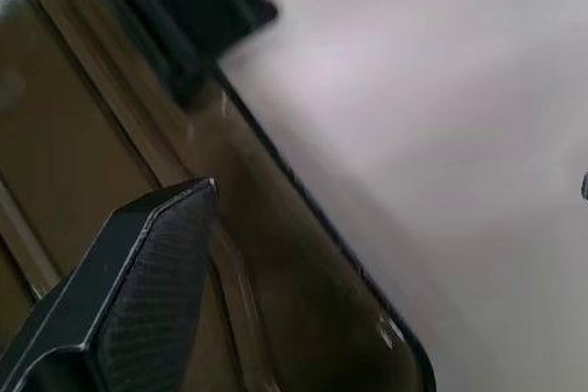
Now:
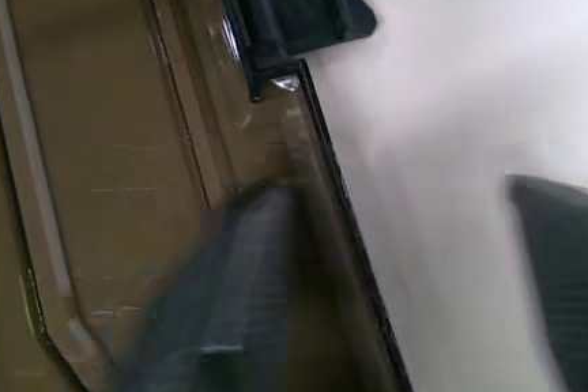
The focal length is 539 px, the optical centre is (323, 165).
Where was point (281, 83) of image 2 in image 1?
moved
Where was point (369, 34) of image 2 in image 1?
moved
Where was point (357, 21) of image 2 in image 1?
moved
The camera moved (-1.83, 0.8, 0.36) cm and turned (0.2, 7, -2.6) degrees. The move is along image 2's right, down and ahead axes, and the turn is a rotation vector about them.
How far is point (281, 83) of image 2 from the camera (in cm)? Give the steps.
In image 1: it moved, so can't triangulate
Depth ≈ 10.7 cm
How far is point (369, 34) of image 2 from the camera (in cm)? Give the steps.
In image 1: it moved, so can't triangulate
Depth ≈ 11.5 cm
